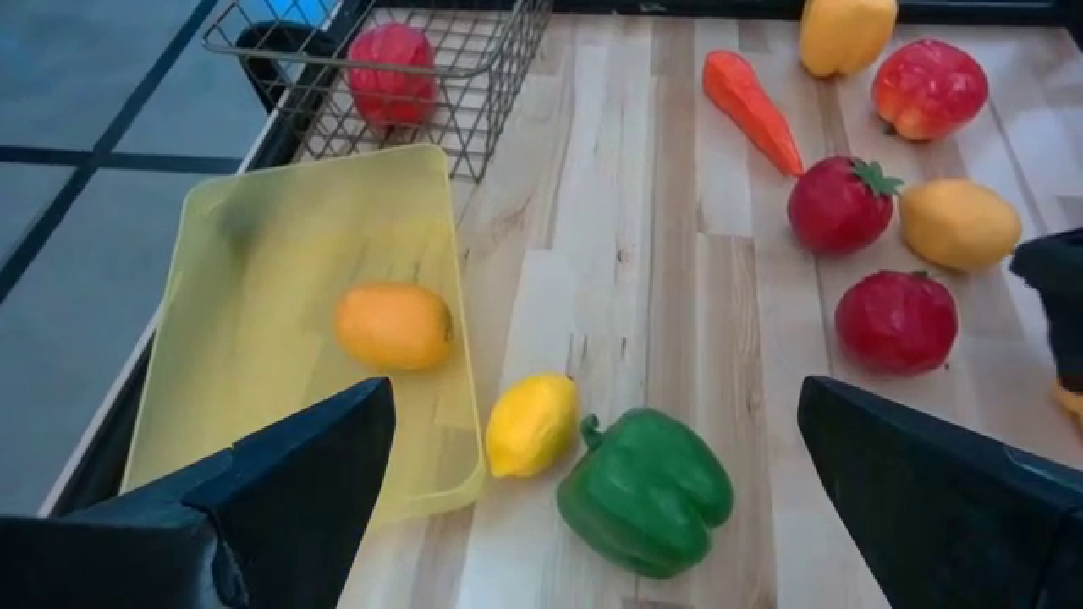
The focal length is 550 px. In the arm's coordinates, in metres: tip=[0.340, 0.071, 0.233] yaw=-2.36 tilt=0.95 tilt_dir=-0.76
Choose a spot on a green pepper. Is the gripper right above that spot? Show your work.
Green pepper: at (645, 493)
Spot straight below the gripper: (584, 585)
Gap right in the picture ≈ 0.029 m
Gap up in the picture ≈ 0.031 m
Picture right, in the arm's axes = (cos(yaw), sin(yaw)) = (cos(-2.36), sin(-2.36)) = (-0.710, -0.704)
Picture up, in the arm's axes = (-sin(yaw), cos(yaw)) = (0.704, -0.710)
Move = gap right × picture right + gap up × picture up = 0.029 × (-0.710, -0.704) + 0.031 × (0.704, -0.710) = (0.001, -0.042) m
Goal = tip + move = (0.340, 0.071) + (0.001, -0.042) = (0.341, 0.029) m
Length of the move = √(0.001² + (-0.042)²) = 0.042 m
Lined up (within 0.02 m)? 0.042 ≥ 0.02, so no
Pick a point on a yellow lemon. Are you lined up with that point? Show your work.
Yellow lemon: at (535, 411)
Spot straight below the gripper: (584, 585)
Gap right in the picture ≈ -0.026 m
Gap up in the picture ≈ 0.083 m
Picture right, in the arm's axes = (cos(yaw), sin(yaw)) = (cos(-2.36), sin(-2.36)) = (-0.710, -0.704)
Picture up, in the arm's axes = (-sin(yaw), cos(yaw)) = (0.704, -0.710)
Move = gap right × picture right + gap up × picture up = -0.026 × (-0.710, -0.704) + 0.083 × (0.704, -0.710) = (0.077, -0.041) m
Goal = tip + move = (0.340, 0.071) + (0.077, -0.041) = (0.417, 0.030) m
Length of the move = √(0.077² + (-0.041)²) = 0.087 m
Lined up (within 0.02 m)? 0.087 ≥ 0.02, so no
